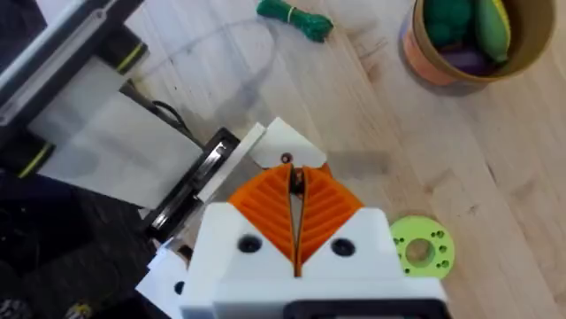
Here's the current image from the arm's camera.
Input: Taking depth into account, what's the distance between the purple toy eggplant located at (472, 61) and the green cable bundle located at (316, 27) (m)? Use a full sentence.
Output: Measured point to point, the purple toy eggplant located at (472, 61) and the green cable bundle located at (316, 27) are 0.190 m apart.
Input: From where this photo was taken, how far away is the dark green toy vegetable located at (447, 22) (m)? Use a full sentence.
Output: The camera sees the dark green toy vegetable located at (447, 22) at a depth of 0.372 m.
